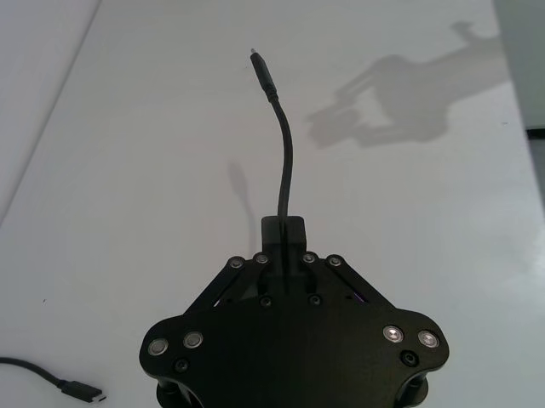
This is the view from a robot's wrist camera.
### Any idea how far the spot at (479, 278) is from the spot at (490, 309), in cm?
2 centimeters.

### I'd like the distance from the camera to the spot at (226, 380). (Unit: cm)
9 centimeters.

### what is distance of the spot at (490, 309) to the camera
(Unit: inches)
9 inches.

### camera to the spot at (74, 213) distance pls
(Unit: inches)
15 inches.

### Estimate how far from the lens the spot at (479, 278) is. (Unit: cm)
25 centimeters.

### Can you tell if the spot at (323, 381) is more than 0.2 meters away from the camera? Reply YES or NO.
NO.

